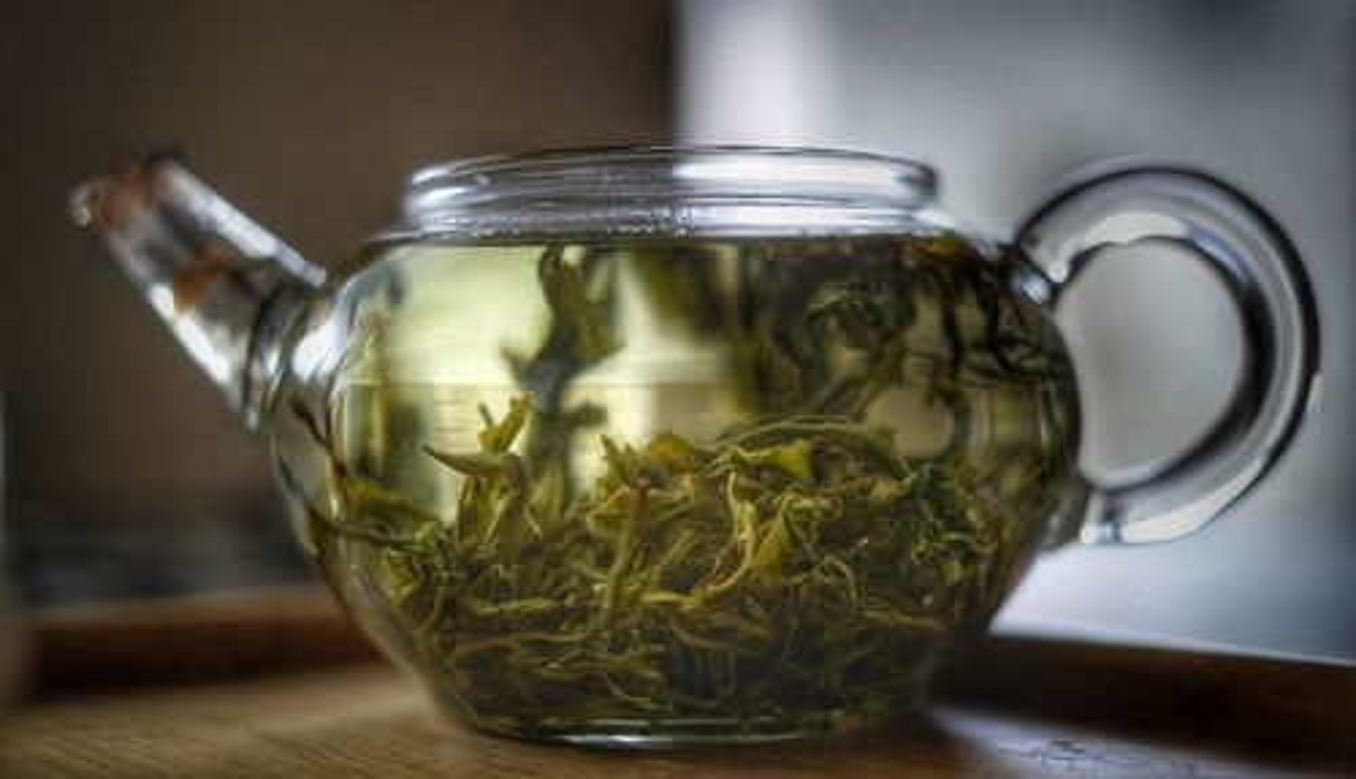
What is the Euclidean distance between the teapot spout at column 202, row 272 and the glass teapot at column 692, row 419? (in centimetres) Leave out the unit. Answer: 8.8
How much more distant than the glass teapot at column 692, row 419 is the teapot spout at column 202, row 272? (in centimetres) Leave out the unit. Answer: 6.3
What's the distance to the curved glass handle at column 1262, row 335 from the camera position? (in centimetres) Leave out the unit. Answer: 35.9
